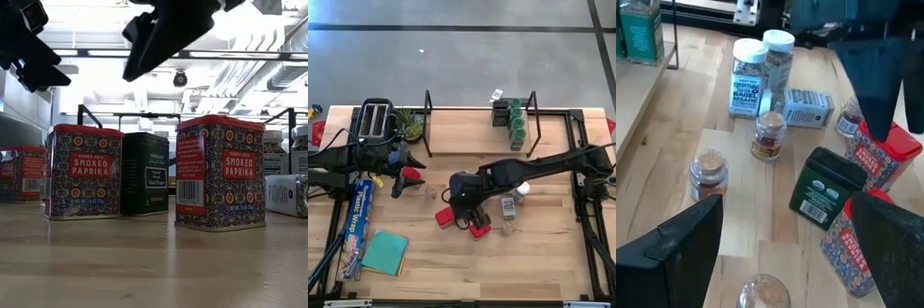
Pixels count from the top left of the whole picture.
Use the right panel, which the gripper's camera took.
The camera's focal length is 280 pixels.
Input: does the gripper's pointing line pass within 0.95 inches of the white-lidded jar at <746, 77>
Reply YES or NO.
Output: NO
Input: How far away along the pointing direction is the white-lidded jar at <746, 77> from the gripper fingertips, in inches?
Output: It's 11.3 inches.
